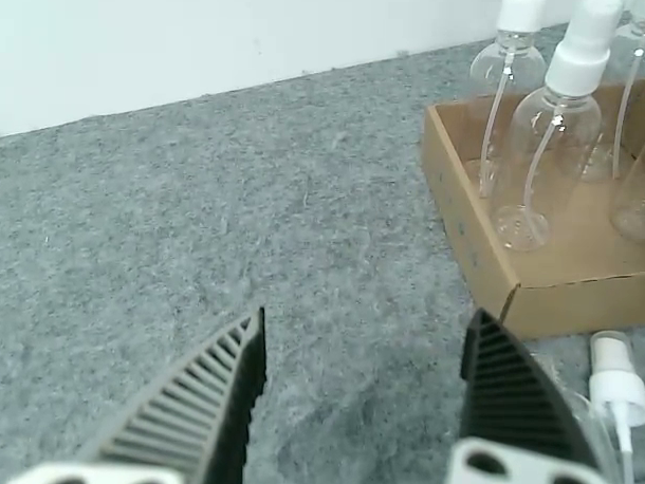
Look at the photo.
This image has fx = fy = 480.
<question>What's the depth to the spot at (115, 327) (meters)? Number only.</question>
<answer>0.254</answer>
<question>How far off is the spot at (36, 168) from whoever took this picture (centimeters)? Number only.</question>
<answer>34.7</answer>
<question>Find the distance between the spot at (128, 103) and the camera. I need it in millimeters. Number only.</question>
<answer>429</answer>
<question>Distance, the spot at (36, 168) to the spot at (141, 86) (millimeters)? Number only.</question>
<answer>126</answer>
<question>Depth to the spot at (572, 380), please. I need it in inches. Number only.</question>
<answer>8.7</answer>
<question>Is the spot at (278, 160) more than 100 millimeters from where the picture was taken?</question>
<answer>Yes</answer>
